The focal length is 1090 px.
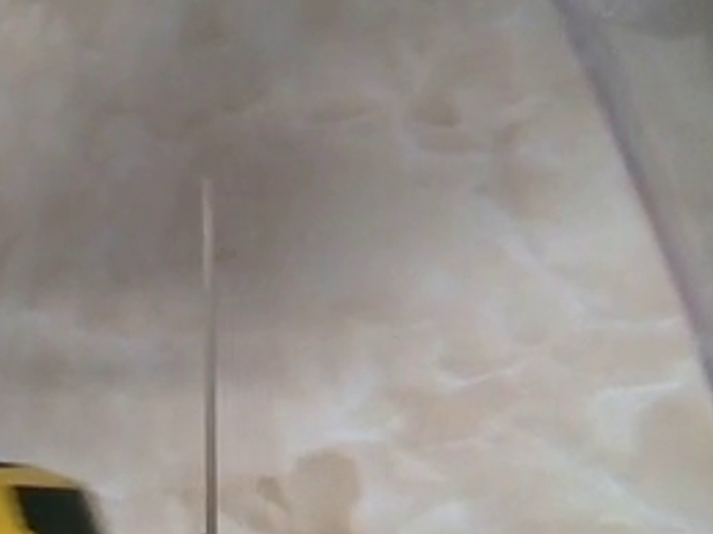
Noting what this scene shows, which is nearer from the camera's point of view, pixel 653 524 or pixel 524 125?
pixel 653 524

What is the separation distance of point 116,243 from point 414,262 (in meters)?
0.129

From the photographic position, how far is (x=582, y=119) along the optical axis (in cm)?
24.4

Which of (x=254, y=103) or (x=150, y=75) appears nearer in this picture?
(x=254, y=103)

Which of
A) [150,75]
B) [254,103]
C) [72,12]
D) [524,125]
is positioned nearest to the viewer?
[524,125]

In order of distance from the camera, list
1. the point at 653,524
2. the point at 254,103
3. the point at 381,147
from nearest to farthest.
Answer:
the point at 653,524
the point at 381,147
the point at 254,103

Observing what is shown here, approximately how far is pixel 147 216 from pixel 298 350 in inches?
3.18

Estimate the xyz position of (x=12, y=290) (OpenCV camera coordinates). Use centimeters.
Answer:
(-13.3, 0.9, 40.7)

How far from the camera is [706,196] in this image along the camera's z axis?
22.6 cm

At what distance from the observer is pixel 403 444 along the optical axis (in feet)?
0.910

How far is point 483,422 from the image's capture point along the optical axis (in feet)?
0.855

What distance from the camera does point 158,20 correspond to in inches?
13.70

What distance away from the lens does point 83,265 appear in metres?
0.375

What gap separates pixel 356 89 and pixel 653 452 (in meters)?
0.118

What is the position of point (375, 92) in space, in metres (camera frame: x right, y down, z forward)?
(0.004, -0.046, 0.284)

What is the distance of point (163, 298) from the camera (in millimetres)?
343

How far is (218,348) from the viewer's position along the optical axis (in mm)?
323

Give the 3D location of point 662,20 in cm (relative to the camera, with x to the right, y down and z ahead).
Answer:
(6.3, -5.1, 23.2)

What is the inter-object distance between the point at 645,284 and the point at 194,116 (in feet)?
0.514

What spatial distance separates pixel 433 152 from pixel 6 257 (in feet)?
0.689

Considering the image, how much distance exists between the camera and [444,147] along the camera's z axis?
0.269m
